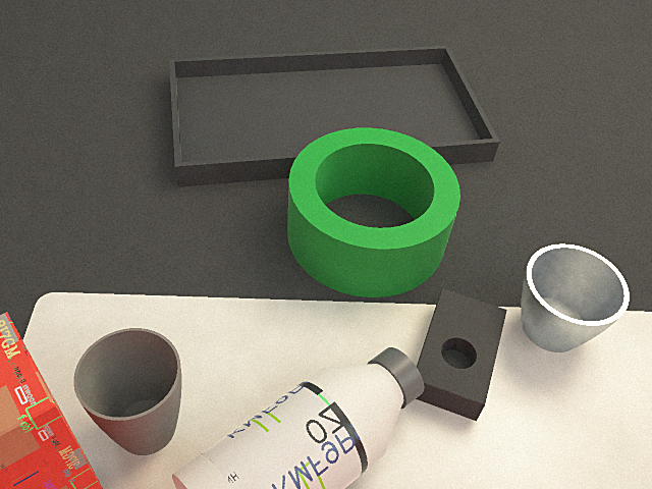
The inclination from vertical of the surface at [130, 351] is 6°.
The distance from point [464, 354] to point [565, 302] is 0.081m.
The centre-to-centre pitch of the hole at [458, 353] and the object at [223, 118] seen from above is 0.239m.
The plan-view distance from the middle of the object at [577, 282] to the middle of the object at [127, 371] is 0.247m.
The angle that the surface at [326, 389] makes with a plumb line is 71°.
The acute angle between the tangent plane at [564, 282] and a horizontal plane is 75°.
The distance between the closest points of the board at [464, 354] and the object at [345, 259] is 0.019m.
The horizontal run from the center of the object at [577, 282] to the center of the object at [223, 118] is 0.240m.
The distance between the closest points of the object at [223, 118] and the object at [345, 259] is 0.006m.
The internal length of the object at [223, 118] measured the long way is 0.232m.
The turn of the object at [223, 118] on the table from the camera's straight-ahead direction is 75°.
